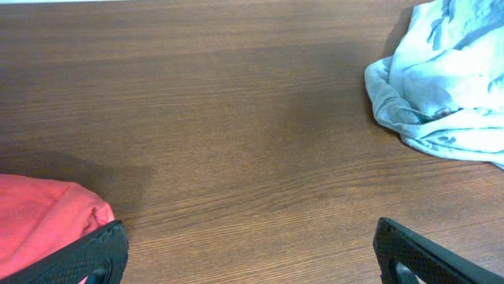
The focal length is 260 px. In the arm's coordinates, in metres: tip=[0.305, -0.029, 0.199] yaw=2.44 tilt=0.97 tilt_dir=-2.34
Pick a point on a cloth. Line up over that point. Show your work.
Cloth: pixel (435, 85)
Going straight down, the gripper lands at: (234, 266)
Offset right in the image ≈ 0.281 m
Offset up in the image ≈ 0.236 m
Image right, in the arm's axes = (cos(yaw), sin(yaw)) = (cos(2.44), sin(2.44)) = (-0.764, 0.645)
Image up, in the arm's axes = (-sin(yaw), cos(yaw)) = (-0.645, -0.764)
Move = offset right × image right + offset up × image up = 0.281 × (-0.764, 0.645) + 0.236 × (-0.645, -0.764) = (-0.367, 0.001) m
Target = tip + move = (0.305, -0.029) + (-0.367, 0.001) = (-0.062, -0.028) m
Length of the move = √((-0.367)² + 0.001²) = 0.367 m
Already lined up (within 0.02 m)? 0.367 ≥ 0.02, so no
